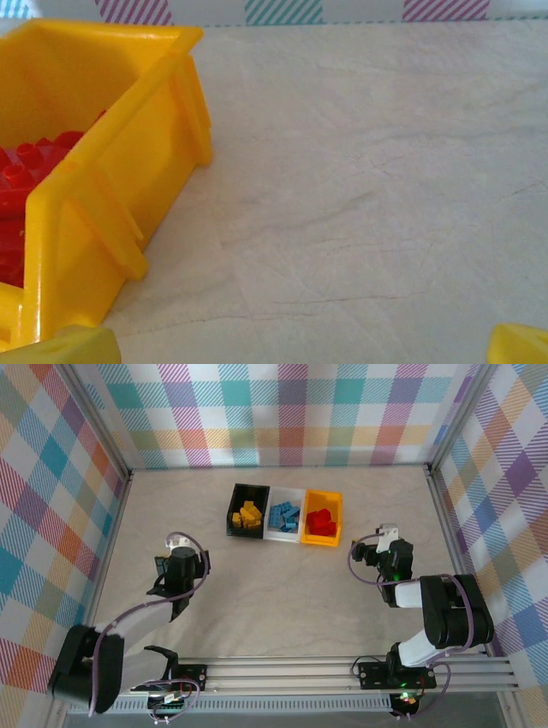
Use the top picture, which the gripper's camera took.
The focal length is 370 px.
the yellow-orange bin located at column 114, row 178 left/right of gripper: left
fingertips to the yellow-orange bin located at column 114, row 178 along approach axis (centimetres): 8.4
